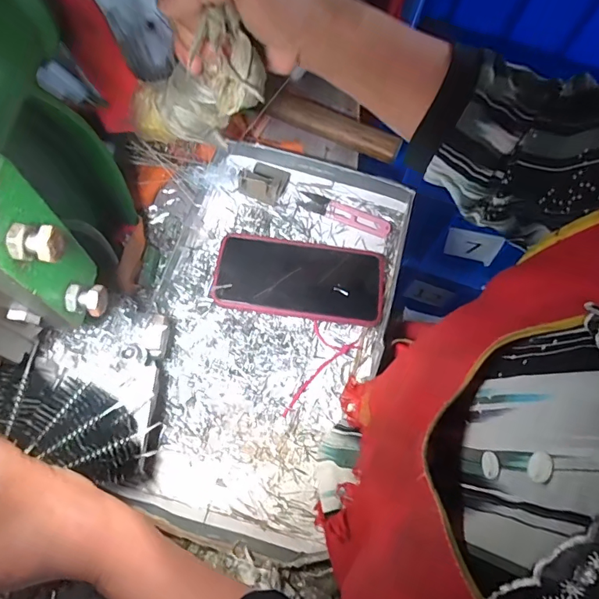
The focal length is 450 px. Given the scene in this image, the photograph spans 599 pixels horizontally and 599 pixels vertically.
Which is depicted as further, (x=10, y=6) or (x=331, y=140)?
(x=331, y=140)

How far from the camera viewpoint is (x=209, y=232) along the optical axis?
1.497ft

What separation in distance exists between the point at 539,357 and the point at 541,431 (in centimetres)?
3.6

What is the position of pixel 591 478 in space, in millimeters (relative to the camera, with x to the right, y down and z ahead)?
(105, 64, 159)

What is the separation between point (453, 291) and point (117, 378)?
87.1 centimetres

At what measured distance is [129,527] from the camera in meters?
0.249

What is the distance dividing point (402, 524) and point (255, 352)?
0.672ft

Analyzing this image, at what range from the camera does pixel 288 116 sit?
1.646 feet

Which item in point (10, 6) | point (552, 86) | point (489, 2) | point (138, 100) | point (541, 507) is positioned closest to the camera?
point (541, 507)

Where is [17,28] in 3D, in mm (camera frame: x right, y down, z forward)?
(-143, -138, 229)

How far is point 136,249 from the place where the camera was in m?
0.393

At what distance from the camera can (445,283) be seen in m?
1.016

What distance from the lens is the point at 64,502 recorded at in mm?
239

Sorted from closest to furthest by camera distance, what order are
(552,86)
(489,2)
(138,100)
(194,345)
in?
(552,86) → (138,100) → (194,345) → (489,2)

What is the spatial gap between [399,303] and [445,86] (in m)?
0.896

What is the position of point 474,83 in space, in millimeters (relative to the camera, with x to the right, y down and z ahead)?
(114, -141, 294)

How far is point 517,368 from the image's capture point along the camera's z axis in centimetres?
21.4

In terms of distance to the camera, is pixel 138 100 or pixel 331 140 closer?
pixel 138 100

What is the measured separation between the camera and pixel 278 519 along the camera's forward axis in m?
0.363

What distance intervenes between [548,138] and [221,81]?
21.5 cm

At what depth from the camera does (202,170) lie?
44.6 centimetres

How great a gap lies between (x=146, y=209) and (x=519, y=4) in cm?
77.1

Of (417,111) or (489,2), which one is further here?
(489,2)
